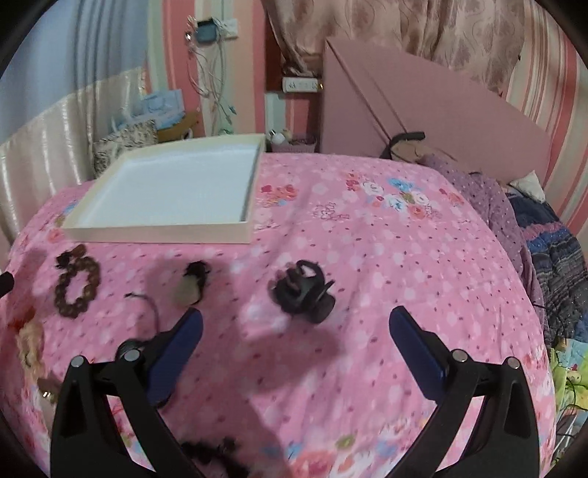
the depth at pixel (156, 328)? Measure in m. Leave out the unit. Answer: 0.178
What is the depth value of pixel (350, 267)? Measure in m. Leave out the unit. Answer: 0.229
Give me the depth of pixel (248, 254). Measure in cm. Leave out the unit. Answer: 24.5
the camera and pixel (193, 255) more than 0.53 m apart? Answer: No
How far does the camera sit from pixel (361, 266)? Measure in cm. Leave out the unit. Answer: 23.0
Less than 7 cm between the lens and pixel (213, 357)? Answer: No
